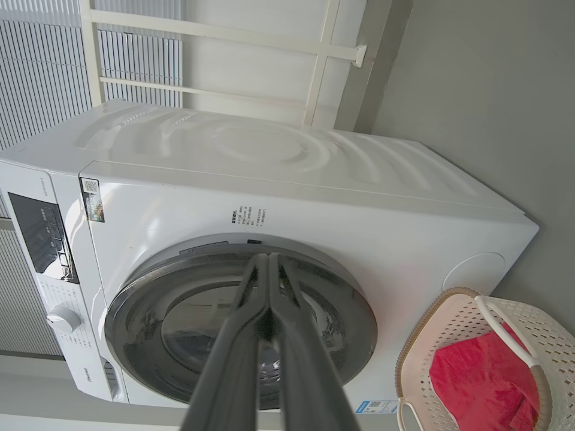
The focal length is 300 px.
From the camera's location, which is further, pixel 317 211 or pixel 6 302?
pixel 6 302

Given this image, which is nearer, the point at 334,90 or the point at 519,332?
the point at 519,332

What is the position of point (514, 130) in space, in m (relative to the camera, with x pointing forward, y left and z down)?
(0.623, -0.447, -0.167)

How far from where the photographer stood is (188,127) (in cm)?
61.9

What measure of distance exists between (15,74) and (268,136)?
45.23 inches

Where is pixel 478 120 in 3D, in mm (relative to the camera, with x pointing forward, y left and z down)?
(730, -438, -218)

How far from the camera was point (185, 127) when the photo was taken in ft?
2.02

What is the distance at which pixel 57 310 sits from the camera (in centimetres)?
50.1

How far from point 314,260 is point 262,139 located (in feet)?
1.02

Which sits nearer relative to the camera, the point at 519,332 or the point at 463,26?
the point at 519,332

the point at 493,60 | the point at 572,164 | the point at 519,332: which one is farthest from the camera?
the point at 493,60

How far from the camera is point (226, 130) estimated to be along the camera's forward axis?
635 mm

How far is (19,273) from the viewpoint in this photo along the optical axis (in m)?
1.35

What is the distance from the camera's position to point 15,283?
1.38 metres

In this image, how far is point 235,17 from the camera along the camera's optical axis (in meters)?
1.16

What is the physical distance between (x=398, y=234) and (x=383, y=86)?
3.085 feet

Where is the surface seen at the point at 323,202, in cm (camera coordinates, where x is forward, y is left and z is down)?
(43.7, -5.0, -1.9)

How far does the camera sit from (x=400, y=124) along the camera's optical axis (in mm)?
1080

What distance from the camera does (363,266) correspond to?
477 mm

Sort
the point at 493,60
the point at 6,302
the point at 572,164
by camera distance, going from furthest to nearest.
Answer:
1. the point at 6,302
2. the point at 493,60
3. the point at 572,164

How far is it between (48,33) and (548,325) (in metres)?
1.60

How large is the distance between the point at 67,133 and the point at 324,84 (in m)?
1.03

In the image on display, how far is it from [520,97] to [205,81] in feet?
3.33
